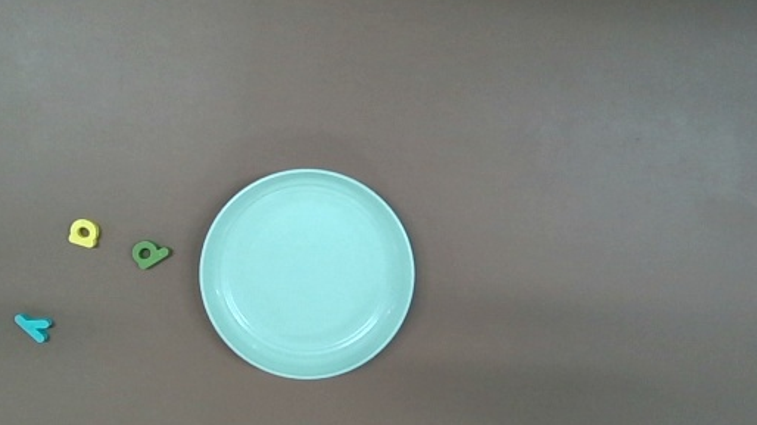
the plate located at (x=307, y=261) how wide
0.200 meters
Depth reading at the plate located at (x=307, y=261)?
0.549 meters
